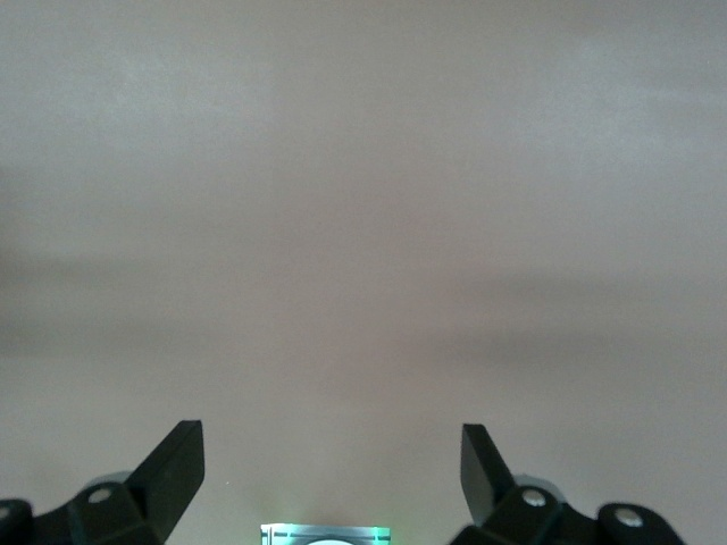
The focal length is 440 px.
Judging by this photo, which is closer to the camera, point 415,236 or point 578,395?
point 415,236

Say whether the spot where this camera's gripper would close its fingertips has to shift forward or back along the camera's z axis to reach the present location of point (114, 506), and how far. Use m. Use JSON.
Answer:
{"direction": "back", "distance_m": 0.061}

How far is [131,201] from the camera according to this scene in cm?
54.5

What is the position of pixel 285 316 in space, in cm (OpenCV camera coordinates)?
(-10.6, 5.5, 58.0)

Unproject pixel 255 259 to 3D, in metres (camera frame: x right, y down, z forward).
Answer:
(-0.142, -0.019, 0.563)

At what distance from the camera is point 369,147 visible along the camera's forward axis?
53.4 centimetres

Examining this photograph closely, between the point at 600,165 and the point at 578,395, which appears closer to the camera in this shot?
the point at 600,165

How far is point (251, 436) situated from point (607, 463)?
1.695ft

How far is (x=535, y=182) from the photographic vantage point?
54.6 cm

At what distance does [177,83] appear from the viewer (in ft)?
1.689

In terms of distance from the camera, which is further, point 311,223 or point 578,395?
point 578,395

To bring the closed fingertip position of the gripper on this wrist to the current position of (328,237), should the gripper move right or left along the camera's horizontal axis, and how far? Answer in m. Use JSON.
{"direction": "left", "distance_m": 0.037}

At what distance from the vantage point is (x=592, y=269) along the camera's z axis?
572 mm

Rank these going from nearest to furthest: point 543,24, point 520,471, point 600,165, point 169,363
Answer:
1. point 543,24
2. point 600,165
3. point 169,363
4. point 520,471

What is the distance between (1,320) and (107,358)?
0.468ft

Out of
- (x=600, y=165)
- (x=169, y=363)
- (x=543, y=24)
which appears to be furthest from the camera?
(x=169, y=363)

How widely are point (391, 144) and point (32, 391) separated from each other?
58.9 cm

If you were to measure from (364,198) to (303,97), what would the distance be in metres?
0.139

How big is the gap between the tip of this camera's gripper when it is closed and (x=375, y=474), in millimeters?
526

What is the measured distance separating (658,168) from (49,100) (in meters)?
0.746

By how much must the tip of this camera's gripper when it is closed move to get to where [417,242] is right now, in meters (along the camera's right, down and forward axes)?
(0.076, -0.100, 0.397)

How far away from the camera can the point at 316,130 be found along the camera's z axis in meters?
0.529

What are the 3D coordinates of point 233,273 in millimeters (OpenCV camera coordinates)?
(-171, -2, 567)

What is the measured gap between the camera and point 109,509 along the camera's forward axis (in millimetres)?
101

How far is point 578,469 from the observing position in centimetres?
63.8

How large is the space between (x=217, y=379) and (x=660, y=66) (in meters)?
0.683

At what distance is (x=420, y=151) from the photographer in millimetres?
536
